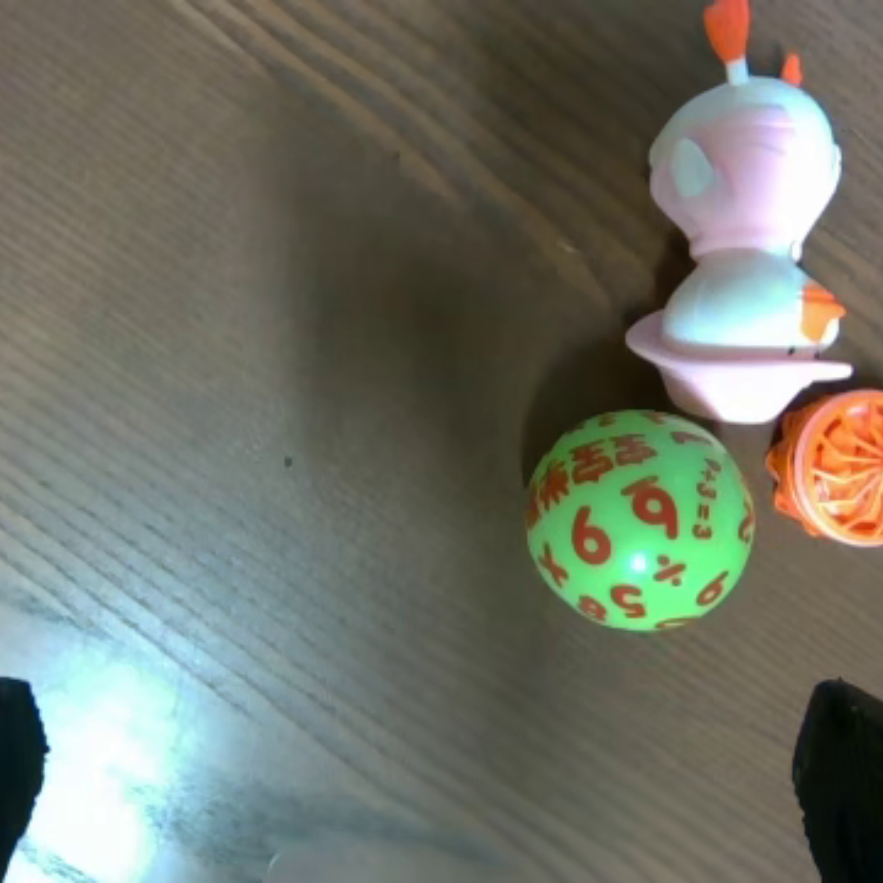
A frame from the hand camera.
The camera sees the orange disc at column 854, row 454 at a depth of 10 inches.
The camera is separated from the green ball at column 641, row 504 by 8 inches.
